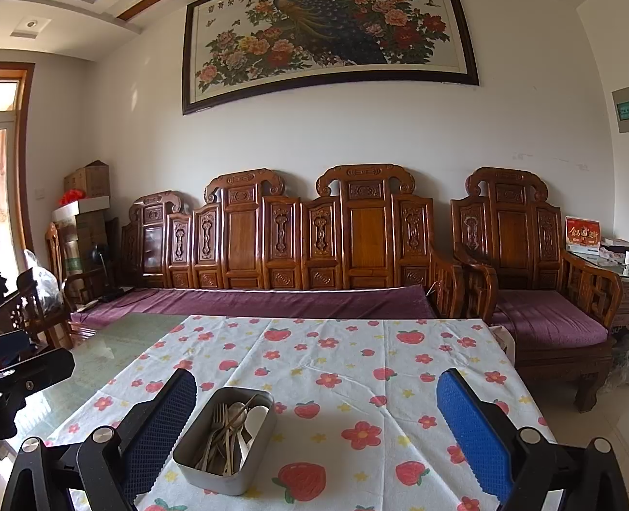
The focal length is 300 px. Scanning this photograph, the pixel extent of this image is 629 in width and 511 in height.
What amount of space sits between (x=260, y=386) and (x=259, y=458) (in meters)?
0.226

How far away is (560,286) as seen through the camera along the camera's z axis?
1232 millimetres

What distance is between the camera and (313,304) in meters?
1.361

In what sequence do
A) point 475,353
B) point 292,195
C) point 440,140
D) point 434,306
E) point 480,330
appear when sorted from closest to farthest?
point 475,353, point 480,330, point 434,306, point 440,140, point 292,195

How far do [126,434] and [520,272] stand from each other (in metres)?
1.726

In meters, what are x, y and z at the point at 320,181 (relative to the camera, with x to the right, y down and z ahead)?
(0.031, -0.405, 1.596)

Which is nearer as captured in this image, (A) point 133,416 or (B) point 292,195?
(A) point 133,416

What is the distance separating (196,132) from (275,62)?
0.676 metres

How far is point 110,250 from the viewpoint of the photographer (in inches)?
76.27

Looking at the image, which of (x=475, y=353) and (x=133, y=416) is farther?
(x=475, y=353)

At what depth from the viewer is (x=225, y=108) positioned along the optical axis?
166.6 cm

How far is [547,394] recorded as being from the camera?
31.49 inches

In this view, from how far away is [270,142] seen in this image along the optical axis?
1656mm

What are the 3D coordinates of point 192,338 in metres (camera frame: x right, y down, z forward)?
(-0.384, 0.253, 0.854)

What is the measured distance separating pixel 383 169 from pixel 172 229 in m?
1.371

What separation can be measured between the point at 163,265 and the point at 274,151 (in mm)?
1052

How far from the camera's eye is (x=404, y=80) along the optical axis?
1.402 meters

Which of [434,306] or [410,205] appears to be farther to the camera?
[410,205]

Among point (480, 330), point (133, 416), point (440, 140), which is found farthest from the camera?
point (440, 140)

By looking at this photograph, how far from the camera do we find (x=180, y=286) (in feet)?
5.920

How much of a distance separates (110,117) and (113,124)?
100mm

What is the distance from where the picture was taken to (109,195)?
198.6 centimetres

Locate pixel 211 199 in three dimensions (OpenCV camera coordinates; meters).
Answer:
(-0.637, -0.356, 1.762)
